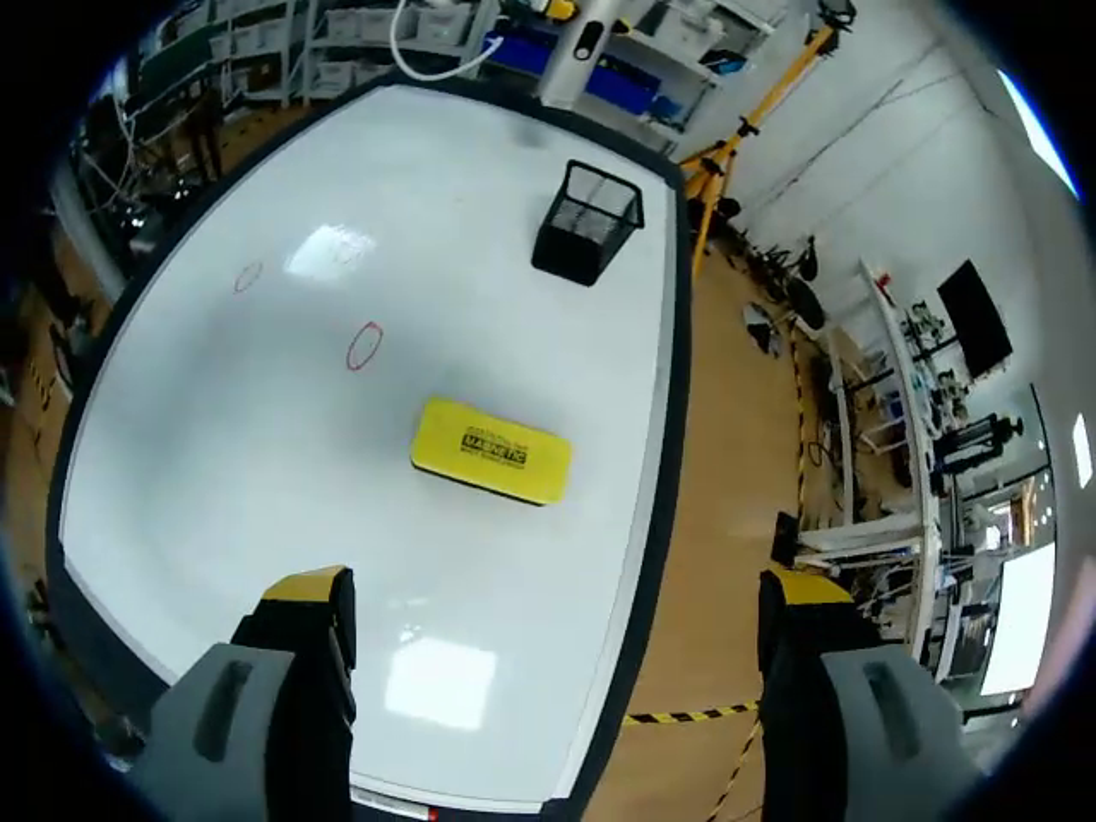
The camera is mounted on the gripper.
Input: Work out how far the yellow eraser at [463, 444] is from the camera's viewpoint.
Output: Roughly 237 mm.
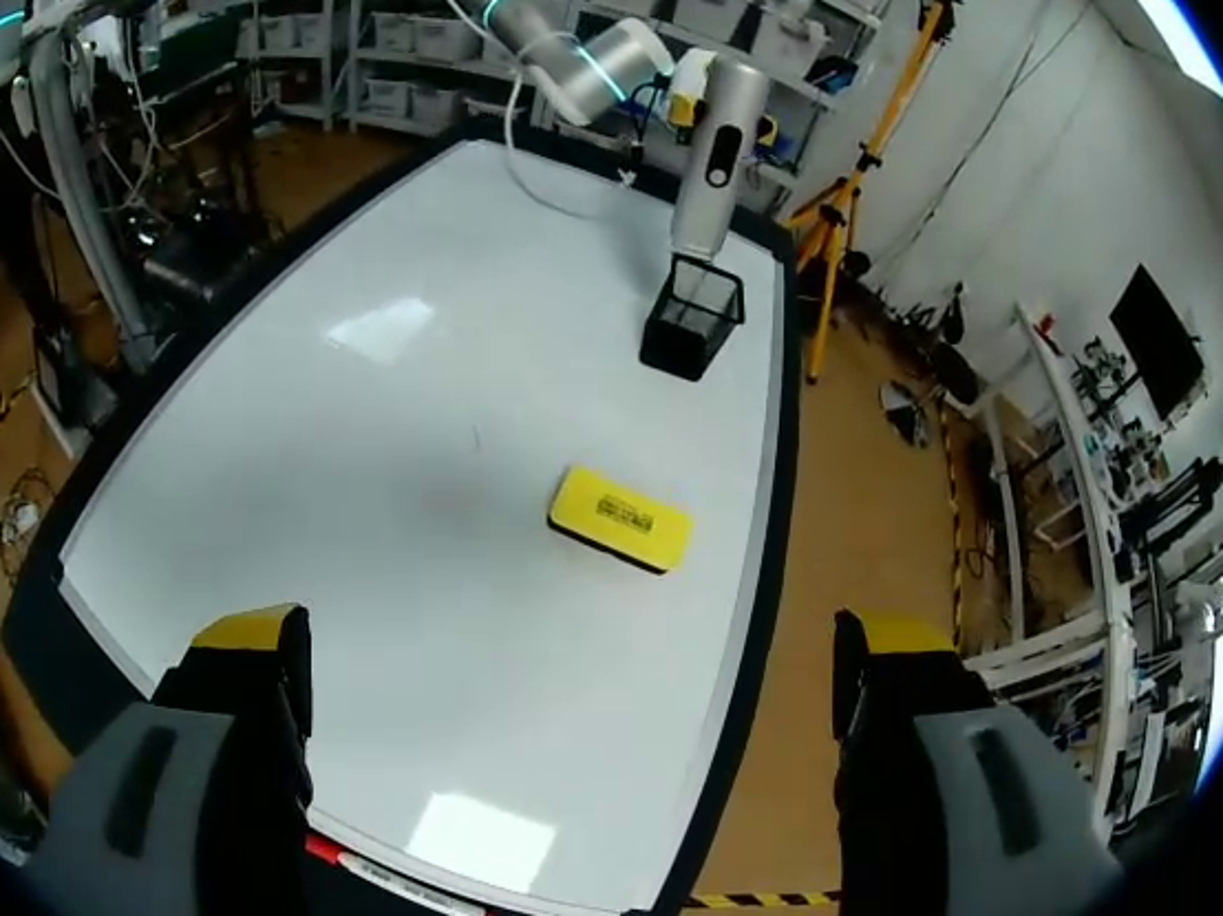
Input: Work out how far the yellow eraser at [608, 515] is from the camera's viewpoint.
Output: Roughly 352 mm.
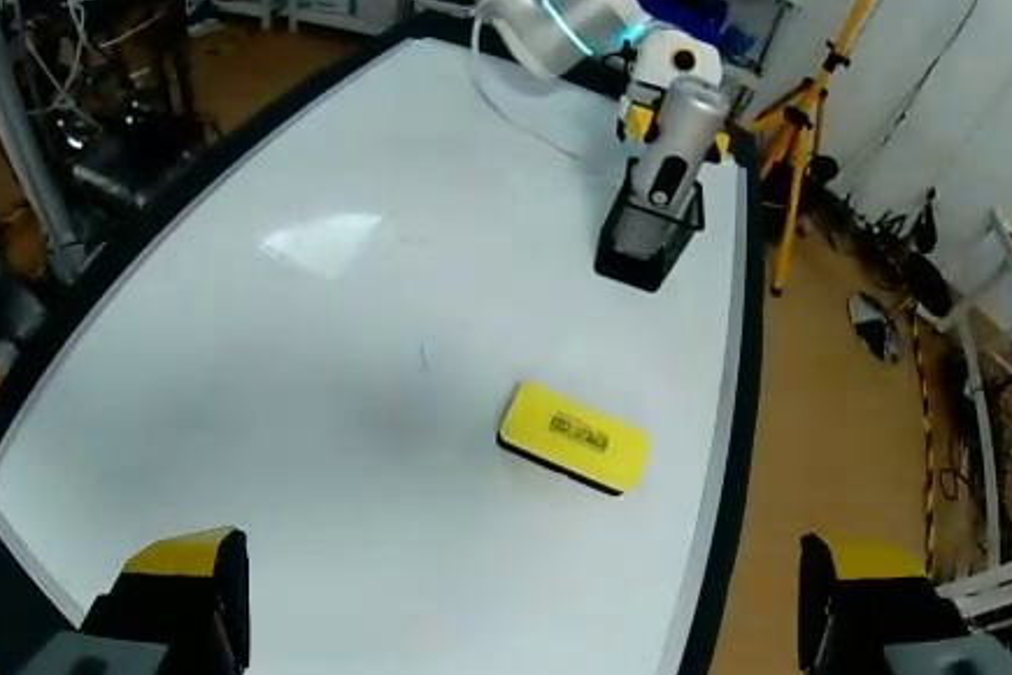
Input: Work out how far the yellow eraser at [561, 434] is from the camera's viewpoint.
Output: Roughly 352 mm.
